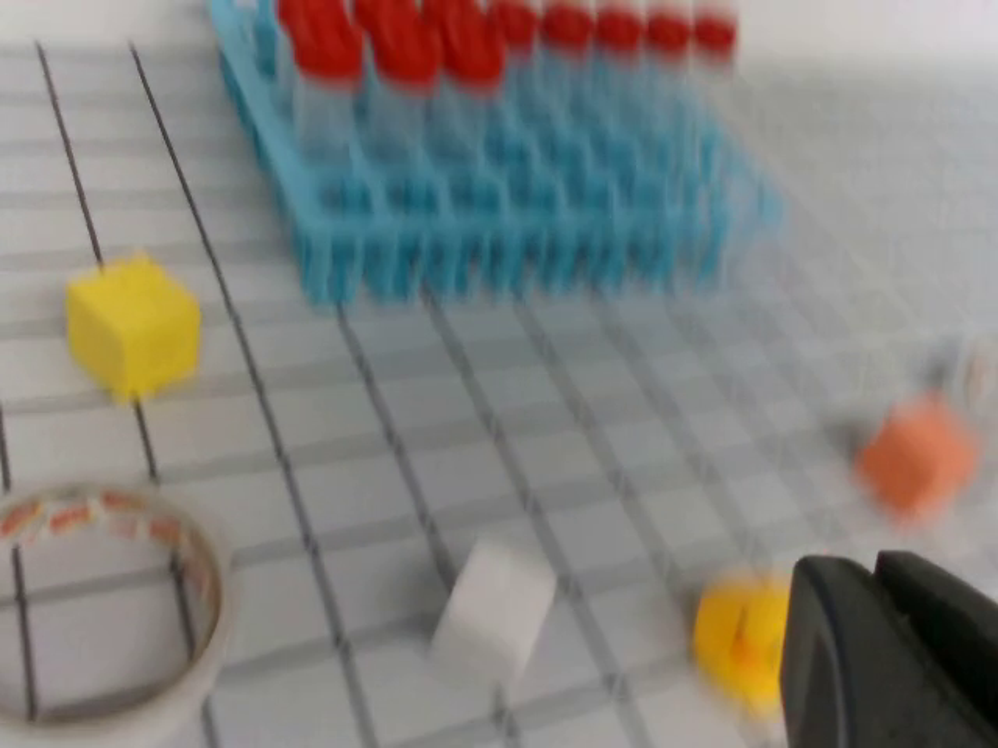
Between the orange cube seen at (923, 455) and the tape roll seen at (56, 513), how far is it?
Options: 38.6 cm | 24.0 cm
38.6 cm

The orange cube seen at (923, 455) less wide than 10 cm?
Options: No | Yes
Yes

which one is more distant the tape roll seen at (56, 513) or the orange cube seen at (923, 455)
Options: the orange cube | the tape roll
the orange cube

